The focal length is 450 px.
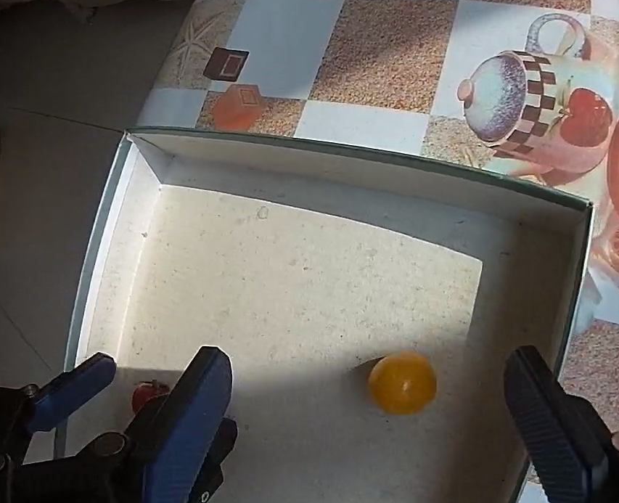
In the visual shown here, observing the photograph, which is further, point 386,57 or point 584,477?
point 386,57

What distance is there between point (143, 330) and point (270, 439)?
3.63 inches

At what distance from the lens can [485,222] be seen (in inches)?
6.21

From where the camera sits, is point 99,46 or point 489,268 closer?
point 489,268

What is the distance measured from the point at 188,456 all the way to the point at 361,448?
0.095m

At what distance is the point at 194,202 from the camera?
22.3 centimetres

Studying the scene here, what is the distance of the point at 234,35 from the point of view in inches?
9.27

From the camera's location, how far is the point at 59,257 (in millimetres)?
1236

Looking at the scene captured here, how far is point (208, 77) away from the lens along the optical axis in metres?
0.237

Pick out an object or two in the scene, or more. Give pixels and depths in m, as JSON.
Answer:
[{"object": "shallow white box", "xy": [349, 171], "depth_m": 0.171}, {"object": "checkered tablecloth", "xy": [414, 33], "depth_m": 0.188}, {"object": "yellow tomato", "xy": [403, 383], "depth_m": 0.142}]

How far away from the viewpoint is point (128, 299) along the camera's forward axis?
234 mm

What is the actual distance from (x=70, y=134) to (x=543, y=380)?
5.165 feet

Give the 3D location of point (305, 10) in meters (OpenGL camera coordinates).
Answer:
(-0.005, 0.131, -0.219)

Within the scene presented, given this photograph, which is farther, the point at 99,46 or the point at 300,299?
the point at 99,46

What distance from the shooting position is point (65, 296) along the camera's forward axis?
1.187 metres

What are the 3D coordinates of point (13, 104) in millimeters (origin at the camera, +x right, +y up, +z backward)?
(-1403, 653, -1667)

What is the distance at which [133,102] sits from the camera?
3.879 ft

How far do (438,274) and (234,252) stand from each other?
9.3 centimetres
